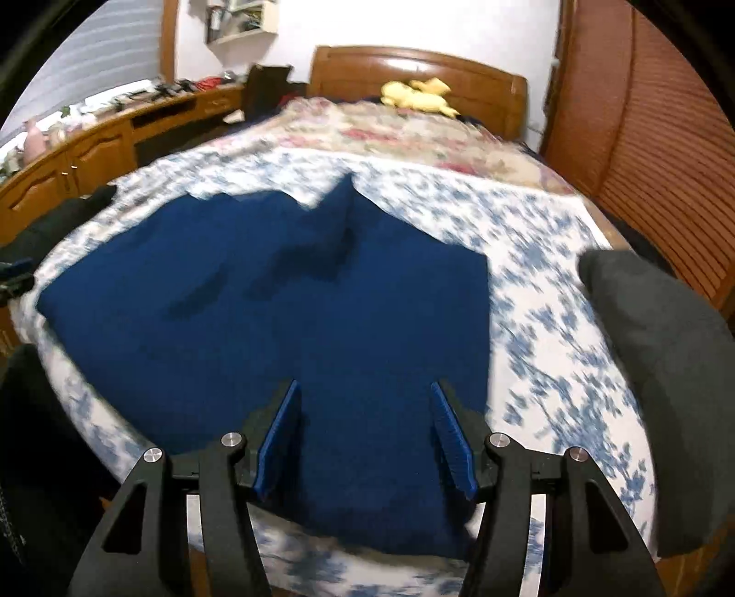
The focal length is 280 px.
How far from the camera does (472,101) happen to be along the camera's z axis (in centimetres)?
132.0

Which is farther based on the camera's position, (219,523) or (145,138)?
(145,138)

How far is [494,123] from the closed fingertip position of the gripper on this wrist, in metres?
1.901

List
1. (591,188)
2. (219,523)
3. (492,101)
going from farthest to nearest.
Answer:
(492,101), (591,188), (219,523)

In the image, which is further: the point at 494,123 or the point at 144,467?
the point at 494,123

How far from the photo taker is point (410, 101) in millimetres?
1309

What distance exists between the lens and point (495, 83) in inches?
48.07

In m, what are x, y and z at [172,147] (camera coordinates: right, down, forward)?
(-1.051, -0.907, 1.136)

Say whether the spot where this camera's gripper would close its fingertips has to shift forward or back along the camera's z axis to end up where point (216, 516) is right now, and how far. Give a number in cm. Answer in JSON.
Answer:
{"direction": "back", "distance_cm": 8.1}

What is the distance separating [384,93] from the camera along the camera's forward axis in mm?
1323

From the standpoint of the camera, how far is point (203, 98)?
43.58 inches

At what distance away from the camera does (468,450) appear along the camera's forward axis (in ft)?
0.252

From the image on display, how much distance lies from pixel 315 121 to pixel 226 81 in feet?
3.554

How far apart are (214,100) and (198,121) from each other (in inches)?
6.55

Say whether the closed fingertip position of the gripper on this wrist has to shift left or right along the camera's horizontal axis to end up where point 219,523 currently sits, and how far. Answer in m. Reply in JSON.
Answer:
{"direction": "left", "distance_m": 0.034}

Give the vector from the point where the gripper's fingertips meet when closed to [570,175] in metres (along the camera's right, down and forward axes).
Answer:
(0.899, -0.640, 0.795)

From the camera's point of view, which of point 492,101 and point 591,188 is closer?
point 591,188

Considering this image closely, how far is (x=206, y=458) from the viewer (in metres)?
0.068

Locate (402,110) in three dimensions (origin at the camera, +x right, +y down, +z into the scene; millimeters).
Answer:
(207, -1121, 1318)

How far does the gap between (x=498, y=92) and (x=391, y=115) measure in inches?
28.84

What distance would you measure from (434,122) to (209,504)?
5.479 ft

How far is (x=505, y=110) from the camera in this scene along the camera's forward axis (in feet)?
4.284

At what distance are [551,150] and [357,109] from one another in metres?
1.062

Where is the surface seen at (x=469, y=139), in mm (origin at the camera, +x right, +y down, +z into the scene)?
(527, -872, 1205)

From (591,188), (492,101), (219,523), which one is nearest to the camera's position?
(219,523)

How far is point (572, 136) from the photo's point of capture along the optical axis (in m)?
0.878

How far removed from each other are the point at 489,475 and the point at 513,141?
195.9cm
